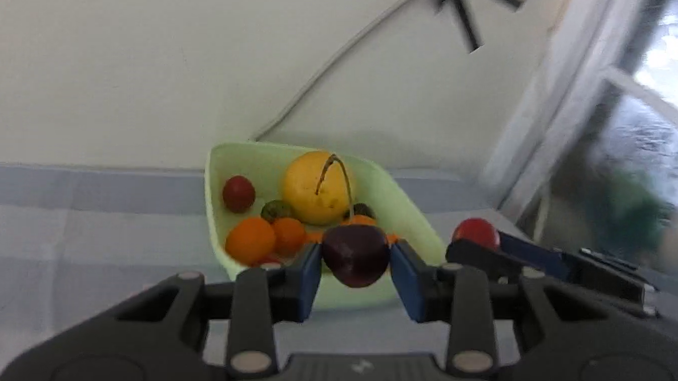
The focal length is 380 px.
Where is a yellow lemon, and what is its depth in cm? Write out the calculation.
Pixel: (302, 194)
Edges: (306, 153), (321, 225)
Size in pixels = √((321 − 306)² + (225 − 153)²) = 74 px
Real size ≈ 6.3 cm
Distance from the camera = focal length × real size / size in pixels = 380 × 6.3 / 74 = 32.4 cm
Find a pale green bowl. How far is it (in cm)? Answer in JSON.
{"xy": [418, 220], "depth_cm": 31.5}
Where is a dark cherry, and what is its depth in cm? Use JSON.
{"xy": [355, 253], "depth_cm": 14.1}
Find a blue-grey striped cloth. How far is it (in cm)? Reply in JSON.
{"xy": [75, 220], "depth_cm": 23.2}
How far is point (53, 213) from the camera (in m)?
0.225
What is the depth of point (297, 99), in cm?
36.8
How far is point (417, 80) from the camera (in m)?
0.432
